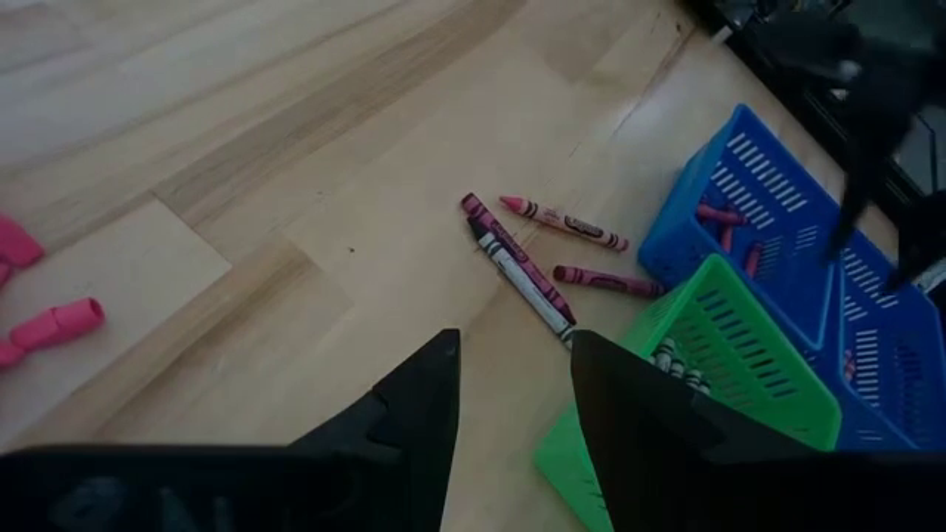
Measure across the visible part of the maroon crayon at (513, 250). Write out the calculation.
Physical size: about 8.7 cm
Edge pixels: (464, 197), (573, 314)
Apparent size = sqrt((573 - 464)^2 + (314 - 197)^2) = 160 px
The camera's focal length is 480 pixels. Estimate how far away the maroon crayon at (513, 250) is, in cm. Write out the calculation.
Distance from the camera = focal length * physical size / apparent size = 480 * 8.7 / 160 = 26.1 cm
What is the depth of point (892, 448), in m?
0.29
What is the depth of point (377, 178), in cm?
24.5
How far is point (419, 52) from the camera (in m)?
0.29
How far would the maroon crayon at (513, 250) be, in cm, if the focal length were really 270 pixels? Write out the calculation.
Distance from the camera = focal length * physical size / apparent size = 270 * 8.7 / 160 = 14.7 cm
